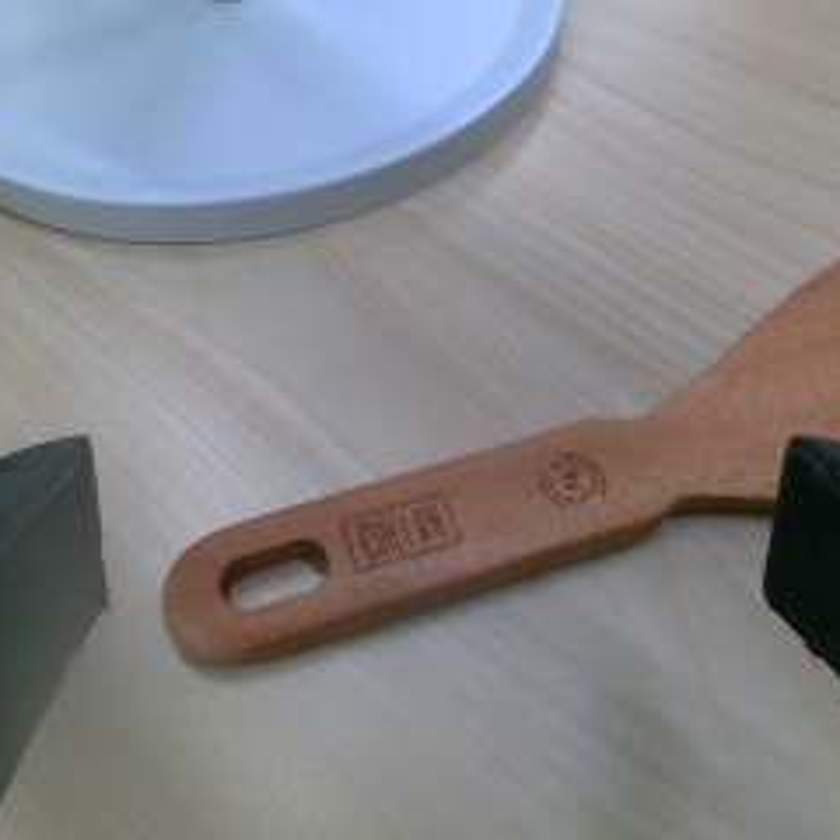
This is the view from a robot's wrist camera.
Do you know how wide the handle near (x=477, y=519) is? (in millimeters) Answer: About 24 millimeters, judging by the image.
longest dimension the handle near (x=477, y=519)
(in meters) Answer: around 0.095 meters
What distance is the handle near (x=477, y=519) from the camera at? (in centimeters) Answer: 13.6 centimeters, roughly.
